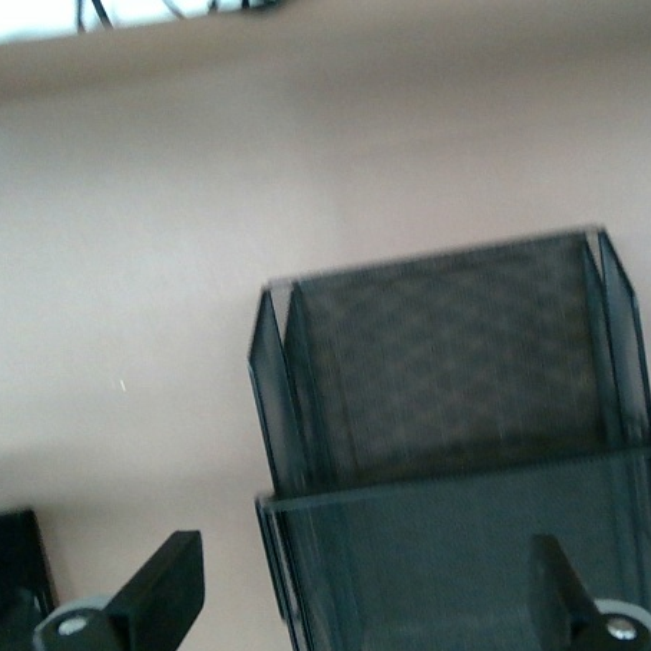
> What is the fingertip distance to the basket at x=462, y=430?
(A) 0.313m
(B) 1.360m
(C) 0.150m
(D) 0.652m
A
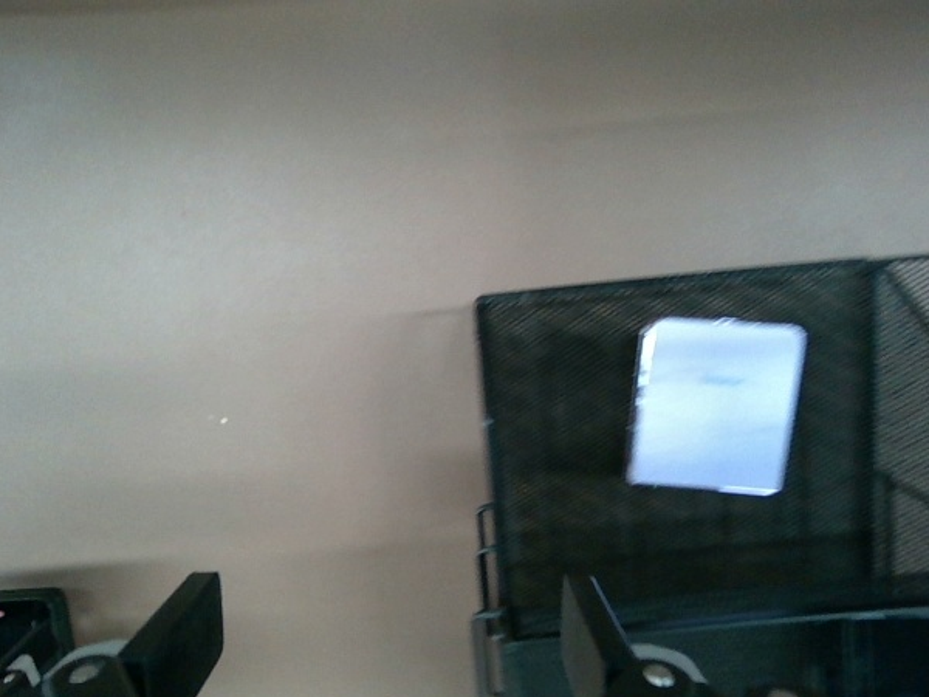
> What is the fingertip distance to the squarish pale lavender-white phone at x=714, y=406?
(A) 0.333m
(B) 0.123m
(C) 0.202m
C
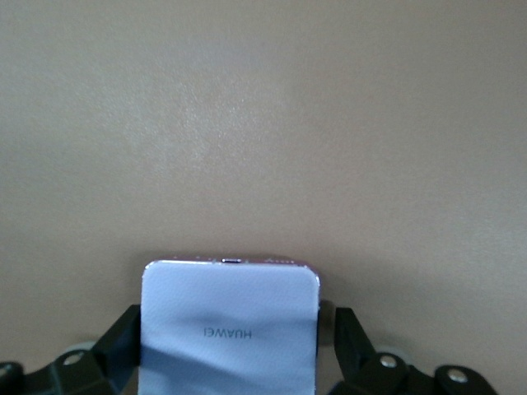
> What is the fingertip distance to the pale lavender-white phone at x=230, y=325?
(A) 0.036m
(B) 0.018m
A
